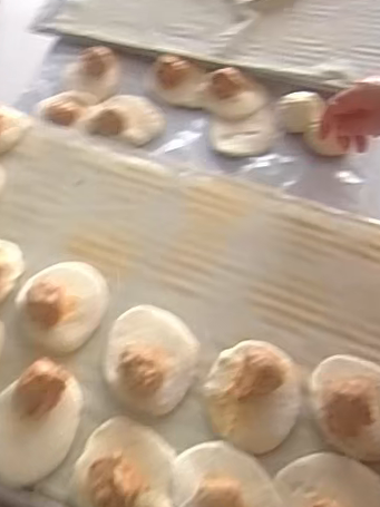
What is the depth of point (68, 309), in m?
0.64
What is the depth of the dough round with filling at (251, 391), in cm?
60.1
